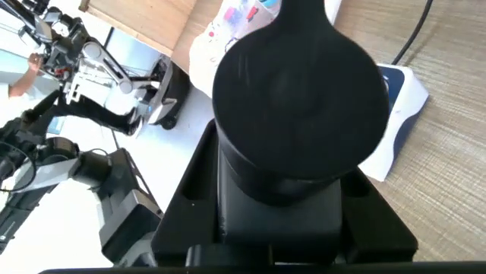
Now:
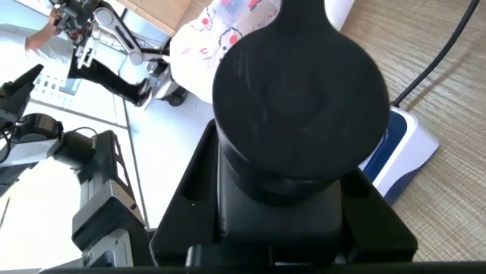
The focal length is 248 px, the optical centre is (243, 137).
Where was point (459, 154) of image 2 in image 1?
[445, 98]
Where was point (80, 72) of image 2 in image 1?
[68, 108]
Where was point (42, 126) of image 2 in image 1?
[63, 147]
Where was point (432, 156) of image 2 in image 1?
[425, 104]
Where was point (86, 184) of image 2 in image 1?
[106, 200]
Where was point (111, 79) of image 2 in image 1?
[99, 112]
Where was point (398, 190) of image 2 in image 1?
[405, 133]
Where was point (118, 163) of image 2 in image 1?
[136, 175]
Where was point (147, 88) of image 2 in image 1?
[137, 117]
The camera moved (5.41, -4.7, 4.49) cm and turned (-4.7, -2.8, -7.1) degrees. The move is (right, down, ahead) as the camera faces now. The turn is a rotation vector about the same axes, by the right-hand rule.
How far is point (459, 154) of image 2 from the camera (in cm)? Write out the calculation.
Same point in image 1: (445, 98)
Lens distortion: small
With the camera's turn undone = (445, 98) rotated by (4.7, 2.8, 7.1) degrees = (474, 102)
Shift in y = 102 - 154 = -52 px
Pixels from centre = 102 - 137 = -35 px
Depth = (focal length * move down - pixels from centre * move ahead) / shift = (248 * (-4.7) - (-35) * 4.49) / (-52) = (-1165.6 - (-157.15)) / (-52) = -1008.45 / (-52) = 19.4 cm
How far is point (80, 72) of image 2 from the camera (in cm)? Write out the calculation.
Same point in image 1: (68, 108)
Lens distortion: small
With the camera's turn undone = (68, 108) rotated by (4.7, 2.8, 7.1) degrees = (89, 68)
Shift in x = 89 - 80 = 9 px, too small to triangulate
Depth ~ 208.0 cm
